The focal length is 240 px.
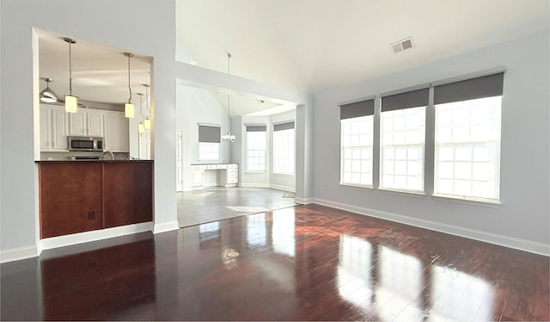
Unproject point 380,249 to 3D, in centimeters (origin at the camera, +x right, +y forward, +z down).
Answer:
(137, 306, 115)

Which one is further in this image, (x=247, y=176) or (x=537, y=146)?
(x=247, y=176)

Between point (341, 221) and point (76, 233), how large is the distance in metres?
4.13

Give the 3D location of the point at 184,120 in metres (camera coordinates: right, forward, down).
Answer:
(-3.16, 8.21, -1.39)

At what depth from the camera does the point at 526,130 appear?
3045mm

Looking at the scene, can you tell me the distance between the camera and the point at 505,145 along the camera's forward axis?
320cm

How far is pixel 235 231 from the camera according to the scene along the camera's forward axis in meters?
3.78

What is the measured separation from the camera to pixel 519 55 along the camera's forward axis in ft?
10.2

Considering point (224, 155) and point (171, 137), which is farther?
point (224, 155)

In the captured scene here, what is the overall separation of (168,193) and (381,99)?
425 cm

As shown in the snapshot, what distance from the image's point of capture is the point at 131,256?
280cm

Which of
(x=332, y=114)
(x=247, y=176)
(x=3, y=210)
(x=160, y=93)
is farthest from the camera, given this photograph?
(x=247, y=176)

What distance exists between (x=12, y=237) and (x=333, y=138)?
17.8 feet

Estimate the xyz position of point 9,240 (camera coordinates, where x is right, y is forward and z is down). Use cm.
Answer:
(-302, 269, 91)

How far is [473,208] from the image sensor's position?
3.49 m

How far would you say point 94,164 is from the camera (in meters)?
3.39

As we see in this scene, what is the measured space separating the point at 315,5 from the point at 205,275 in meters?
4.16

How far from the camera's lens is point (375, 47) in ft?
13.3

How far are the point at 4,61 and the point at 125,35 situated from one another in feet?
4.36

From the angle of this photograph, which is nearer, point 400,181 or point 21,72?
point 21,72

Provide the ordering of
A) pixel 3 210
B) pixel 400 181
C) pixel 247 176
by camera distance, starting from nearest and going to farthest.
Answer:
1. pixel 3 210
2. pixel 400 181
3. pixel 247 176

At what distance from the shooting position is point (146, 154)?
24.0 feet

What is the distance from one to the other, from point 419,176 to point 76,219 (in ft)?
17.6
